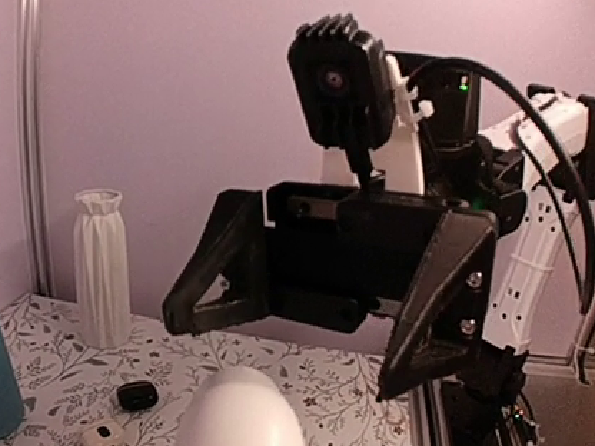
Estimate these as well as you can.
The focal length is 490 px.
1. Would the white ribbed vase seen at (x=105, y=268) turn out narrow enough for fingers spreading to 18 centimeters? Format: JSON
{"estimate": true}
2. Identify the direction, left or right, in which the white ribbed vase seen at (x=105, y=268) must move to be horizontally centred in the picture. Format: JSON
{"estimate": "right"}
